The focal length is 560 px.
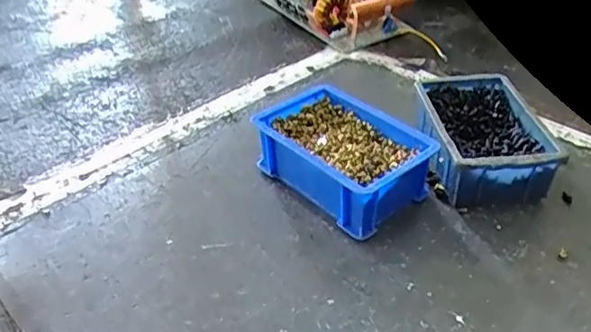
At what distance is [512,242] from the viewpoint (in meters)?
0.460

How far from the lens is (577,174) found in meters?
0.535

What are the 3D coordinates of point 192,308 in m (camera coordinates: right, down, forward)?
(-0.074, 0.101, 0.399)

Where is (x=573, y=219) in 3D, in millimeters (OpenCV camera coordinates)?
(240, 46, 482)

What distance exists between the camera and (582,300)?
409mm

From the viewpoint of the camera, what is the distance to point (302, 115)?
0.538 m

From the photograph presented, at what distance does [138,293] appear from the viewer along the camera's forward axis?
0.412 metres

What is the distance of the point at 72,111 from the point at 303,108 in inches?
10.19

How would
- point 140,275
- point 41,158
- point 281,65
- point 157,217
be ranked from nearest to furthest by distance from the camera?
point 140,275 → point 157,217 → point 41,158 → point 281,65

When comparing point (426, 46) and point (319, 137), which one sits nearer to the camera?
point (319, 137)

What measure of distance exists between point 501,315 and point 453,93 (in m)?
0.248

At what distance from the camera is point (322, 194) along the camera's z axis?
0.483m

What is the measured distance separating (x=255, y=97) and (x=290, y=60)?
0.119 m

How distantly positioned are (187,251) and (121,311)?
0.240 feet

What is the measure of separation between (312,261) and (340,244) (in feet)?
0.098

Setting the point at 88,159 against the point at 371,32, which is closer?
the point at 88,159

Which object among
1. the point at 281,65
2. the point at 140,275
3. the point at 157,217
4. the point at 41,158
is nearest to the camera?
the point at 140,275

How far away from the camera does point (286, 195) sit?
508 millimetres

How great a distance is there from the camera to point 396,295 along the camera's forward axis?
1.359 ft

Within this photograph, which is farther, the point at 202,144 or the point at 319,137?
the point at 202,144

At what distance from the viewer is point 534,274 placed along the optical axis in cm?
43.2

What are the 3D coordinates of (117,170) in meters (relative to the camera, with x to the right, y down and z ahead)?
(-0.169, 0.004, 0.530)

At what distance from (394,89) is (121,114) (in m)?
0.317
